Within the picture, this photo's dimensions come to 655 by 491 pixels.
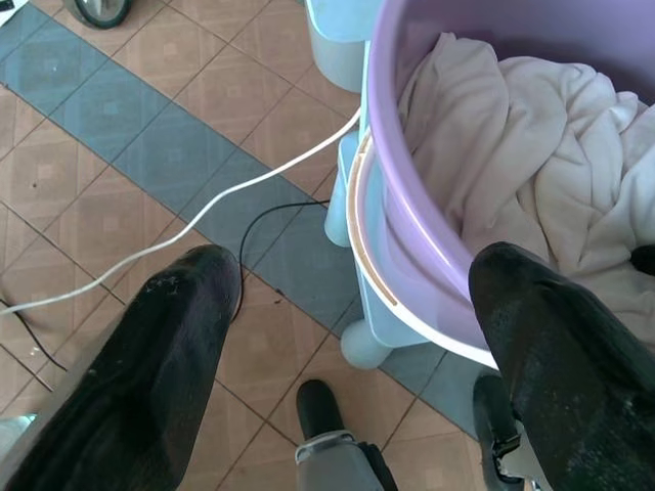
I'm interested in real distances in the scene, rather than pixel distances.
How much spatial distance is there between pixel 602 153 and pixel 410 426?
23.27 inches

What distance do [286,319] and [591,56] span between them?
1.977 feet

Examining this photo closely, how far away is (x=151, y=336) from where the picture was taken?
0.203ft

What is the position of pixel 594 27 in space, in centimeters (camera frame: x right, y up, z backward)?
(21.5, 17.9, -33.6)

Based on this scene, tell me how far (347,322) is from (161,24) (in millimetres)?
793

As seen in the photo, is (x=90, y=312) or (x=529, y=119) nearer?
(x=529, y=119)

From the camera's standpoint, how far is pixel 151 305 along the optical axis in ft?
0.22

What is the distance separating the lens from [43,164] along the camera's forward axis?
85.2 cm

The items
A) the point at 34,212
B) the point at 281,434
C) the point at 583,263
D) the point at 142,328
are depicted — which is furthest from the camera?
the point at 34,212

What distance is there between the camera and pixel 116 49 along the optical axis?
0.92 metres

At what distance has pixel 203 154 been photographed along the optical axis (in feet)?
2.83

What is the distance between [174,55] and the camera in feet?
3.02

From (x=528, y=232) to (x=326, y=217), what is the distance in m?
0.53

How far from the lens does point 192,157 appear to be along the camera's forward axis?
0.86 m

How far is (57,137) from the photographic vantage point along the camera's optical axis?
86.7 centimetres

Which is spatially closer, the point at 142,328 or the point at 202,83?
the point at 142,328

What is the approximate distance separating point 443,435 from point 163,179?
28.58 inches

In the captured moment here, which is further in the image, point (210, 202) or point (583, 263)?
point (210, 202)

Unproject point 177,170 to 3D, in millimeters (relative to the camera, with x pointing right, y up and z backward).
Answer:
(-318, 156, -852)

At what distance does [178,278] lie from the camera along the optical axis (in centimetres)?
7.4

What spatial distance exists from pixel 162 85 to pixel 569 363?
100.2 cm

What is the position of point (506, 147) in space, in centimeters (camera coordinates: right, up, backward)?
(11.9, 6.7, -28.2)

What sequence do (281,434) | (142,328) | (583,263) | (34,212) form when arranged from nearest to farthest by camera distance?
(142,328) → (583,263) → (281,434) → (34,212)
